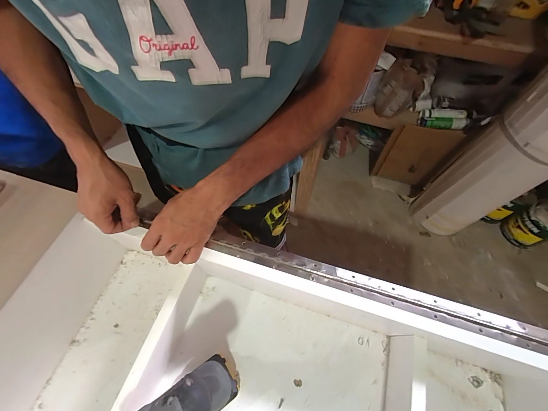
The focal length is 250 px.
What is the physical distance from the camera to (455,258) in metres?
1.129

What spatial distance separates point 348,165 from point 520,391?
115.2 centimetres

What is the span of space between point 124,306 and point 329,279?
44.1 cm

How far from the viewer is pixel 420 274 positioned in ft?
3.613

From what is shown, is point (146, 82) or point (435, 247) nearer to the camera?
point (146, 82)

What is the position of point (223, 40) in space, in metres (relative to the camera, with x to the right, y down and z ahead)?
(-0.043, -0.140, 0.209)

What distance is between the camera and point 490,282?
1.090 meters

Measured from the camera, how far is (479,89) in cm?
101.9

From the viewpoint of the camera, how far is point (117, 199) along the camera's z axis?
385 mm

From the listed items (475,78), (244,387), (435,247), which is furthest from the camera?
(435,247)

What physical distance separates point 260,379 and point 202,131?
45.4 cm

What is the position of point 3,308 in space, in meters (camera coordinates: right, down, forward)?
(-0.401, 0.152, 0.364)

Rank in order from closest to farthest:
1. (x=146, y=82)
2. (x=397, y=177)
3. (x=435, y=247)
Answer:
(x=146, y=82) < (x=435, y=247) < (x=397, y=177)

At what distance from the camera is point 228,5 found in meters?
0.184

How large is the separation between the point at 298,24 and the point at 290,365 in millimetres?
533

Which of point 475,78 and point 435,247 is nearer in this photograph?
point 475,78

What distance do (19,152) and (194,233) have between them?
0.462 meters

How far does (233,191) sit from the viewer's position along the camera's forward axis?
1.226 feet

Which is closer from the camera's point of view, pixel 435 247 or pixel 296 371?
pixel 296 371

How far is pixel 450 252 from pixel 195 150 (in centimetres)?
124.1

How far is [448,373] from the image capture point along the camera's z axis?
465 mm

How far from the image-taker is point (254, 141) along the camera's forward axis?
347 mm

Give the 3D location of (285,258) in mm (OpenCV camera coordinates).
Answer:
(20, 90, 421)
